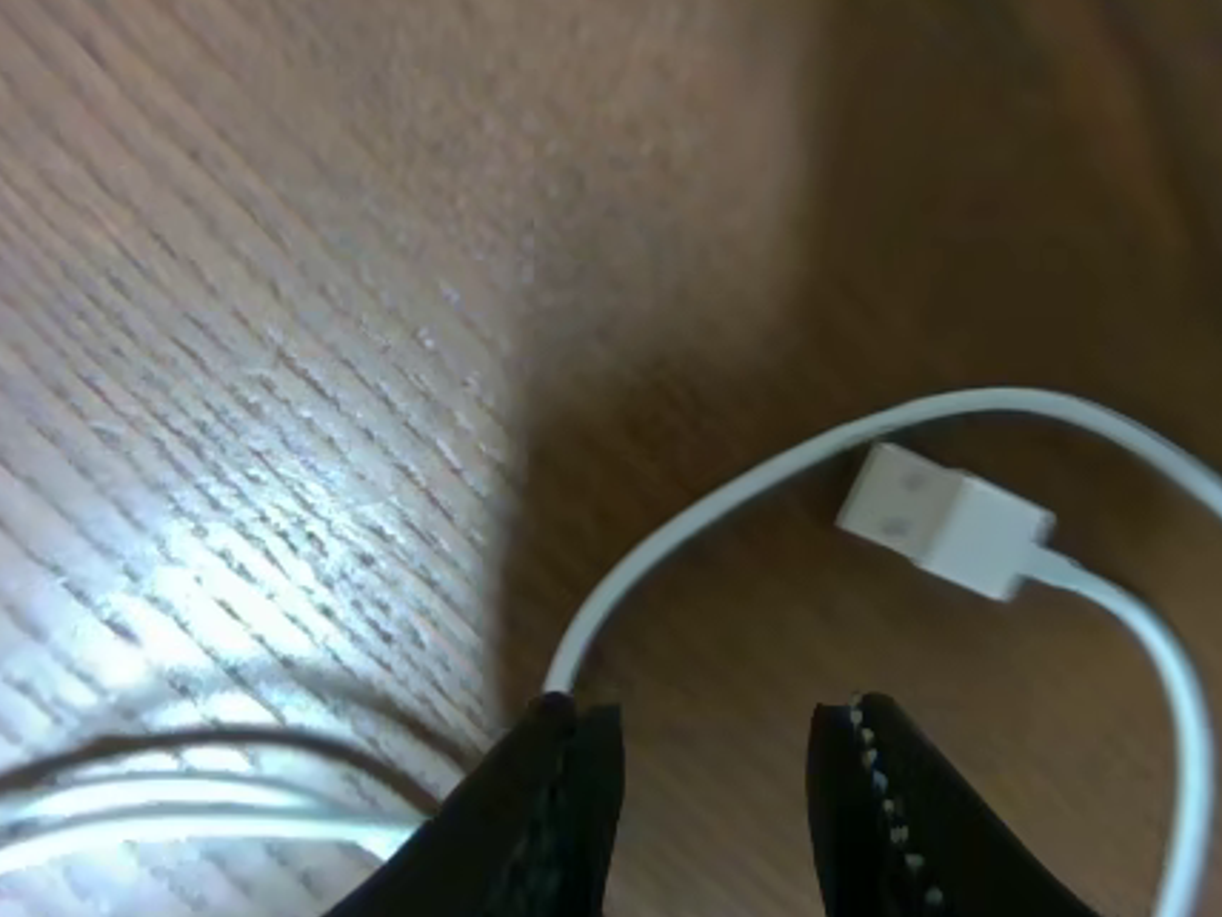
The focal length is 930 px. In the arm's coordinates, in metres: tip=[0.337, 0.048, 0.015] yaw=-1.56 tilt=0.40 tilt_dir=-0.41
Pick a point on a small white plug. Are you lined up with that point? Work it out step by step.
Small white plug: pixel (929, 509)
Going straight down, the gripper lands at: (675, 660)
Offset right in the picture ≈ 0.033 m
Offset up in the picture ≈ 0.021 m
Picture right, in the arm's axes = (cos(yaw), sin(yaw)) = (cos(-1.56), sin(-1.56)) = (0.011, -1.000)
Picture up, in the arm's axes = (-sin(yaw), cos(yaw)) = (1.000, 0.011)
Move = offset right × picture right + offset up × picture up = 0.033 × (0.011, -1.000) + 0.021 × (1.000, 0.011) = (0.021, -0.033) m
New position = tip + move = (0.337, 0.048) + (0.021, -0.033) = (0.358, 0.015) m
Length of the move = √(0.021² + (-0.033)²) = 0.039 m
Lined up (within 0.02 m)? 0.039 ≥ 0.02, so no
